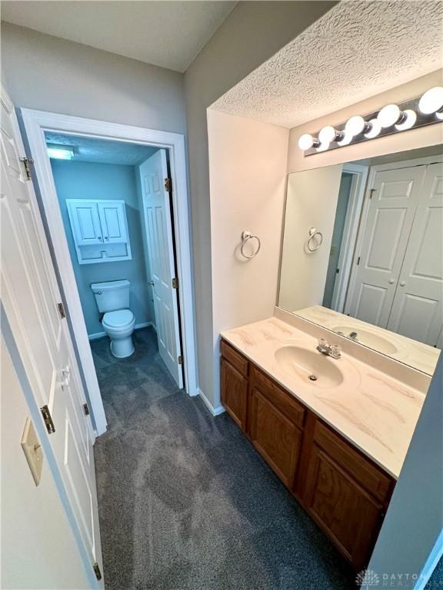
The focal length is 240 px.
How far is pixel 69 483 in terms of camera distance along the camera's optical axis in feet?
2.78

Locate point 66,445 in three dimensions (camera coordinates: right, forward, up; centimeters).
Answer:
(-60, 92, -58)

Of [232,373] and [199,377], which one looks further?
[199,377]

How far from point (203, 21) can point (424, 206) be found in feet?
4.45

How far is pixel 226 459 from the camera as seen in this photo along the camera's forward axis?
166cm

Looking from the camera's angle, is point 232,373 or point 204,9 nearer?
point 204,9

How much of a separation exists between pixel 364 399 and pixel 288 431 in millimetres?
443

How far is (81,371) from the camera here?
66.7 inches

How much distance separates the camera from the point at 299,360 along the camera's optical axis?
162 cm

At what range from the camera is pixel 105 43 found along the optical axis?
1236 millimetres

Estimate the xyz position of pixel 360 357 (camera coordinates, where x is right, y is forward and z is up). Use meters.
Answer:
(0.84, 1.42, -0.38)

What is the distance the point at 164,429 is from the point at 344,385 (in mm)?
1412

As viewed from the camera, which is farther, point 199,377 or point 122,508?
point 199,377

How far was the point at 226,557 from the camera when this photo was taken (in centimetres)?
119

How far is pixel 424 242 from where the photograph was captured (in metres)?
1.14

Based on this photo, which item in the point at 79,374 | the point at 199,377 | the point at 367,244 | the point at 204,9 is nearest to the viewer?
the point at 204,9

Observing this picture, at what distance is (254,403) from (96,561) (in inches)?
40.7

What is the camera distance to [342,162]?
1420 mm

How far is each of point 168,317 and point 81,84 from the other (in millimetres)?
1716

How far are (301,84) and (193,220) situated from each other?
3.19 ft

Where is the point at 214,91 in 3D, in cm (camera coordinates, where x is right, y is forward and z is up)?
(-4, 126, 109)

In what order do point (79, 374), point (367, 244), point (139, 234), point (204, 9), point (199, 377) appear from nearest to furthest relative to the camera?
point (204, 9) → point (367, 244) → point (79, 374) → point (199, 377) → point (139, 234)

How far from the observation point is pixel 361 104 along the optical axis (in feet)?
4.20
